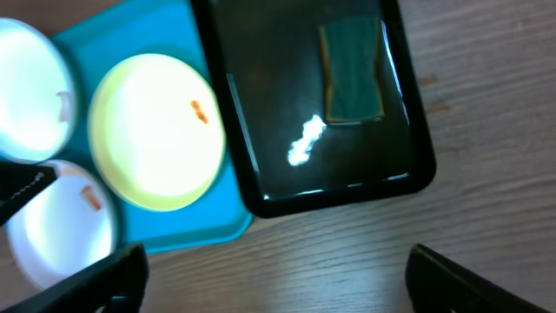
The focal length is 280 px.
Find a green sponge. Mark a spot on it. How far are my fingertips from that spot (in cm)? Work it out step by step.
Where the fingertips would meet: at (274, 259), depth ≈ 9.5 cm
Green sponge: at (352, 69), depth ≈ 26.1 cm
Forward = object depth − fingertip depth = 26.1 − 9.5 = 16.6 cm
Right of the fingertips ≈ 7.1 cm
Down from the fingertips ≈ -11.4 cm
Total distance = √(forward² + right² + down²) = √(16.6² + 7.1² + (-11.4)²) = 21.4 cm
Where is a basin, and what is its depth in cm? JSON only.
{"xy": [408, 169], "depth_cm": 28.1}
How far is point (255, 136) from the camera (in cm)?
31.8
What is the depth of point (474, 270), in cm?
27.9
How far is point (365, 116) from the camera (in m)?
0.263
